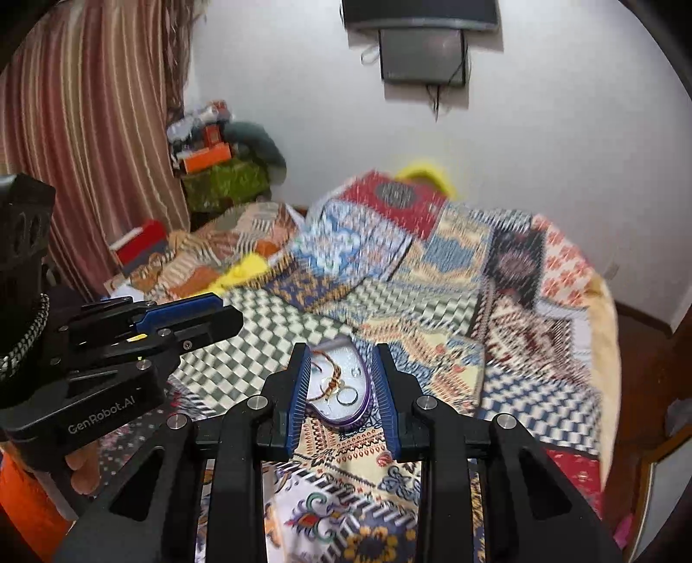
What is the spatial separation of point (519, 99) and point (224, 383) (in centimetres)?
142.2

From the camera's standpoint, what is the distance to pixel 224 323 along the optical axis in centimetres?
13.7

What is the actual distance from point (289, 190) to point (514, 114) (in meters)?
1.457

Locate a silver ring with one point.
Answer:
(347, 396)

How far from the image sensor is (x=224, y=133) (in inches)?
49.66

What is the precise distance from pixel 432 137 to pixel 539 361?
3.882 feet

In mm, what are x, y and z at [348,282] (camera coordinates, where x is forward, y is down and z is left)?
(480, -8, -20)

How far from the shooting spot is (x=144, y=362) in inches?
3.32

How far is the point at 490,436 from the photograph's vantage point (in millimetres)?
60

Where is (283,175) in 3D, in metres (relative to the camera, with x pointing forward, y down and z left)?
(1.675, -0.751, 0.367)

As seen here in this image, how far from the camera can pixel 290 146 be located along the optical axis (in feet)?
4.953

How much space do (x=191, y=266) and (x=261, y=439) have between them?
0.894m

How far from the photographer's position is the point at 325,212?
0.593 metres

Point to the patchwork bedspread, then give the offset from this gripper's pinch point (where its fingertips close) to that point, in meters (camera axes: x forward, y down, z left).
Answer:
(454, 277), offset (0.359, -0.054, -0.228)

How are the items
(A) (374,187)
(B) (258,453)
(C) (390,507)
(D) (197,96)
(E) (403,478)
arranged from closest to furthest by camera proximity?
(B) (258,453) → (C) (390,507) → (E) (403,478) → (A) (374,187) → (D) (197,96)

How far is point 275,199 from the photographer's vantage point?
184.2 cm

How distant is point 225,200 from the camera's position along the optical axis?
1158 millimetres

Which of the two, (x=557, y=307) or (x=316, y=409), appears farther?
(x=557, y=307)

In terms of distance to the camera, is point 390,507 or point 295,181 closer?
point 390,507
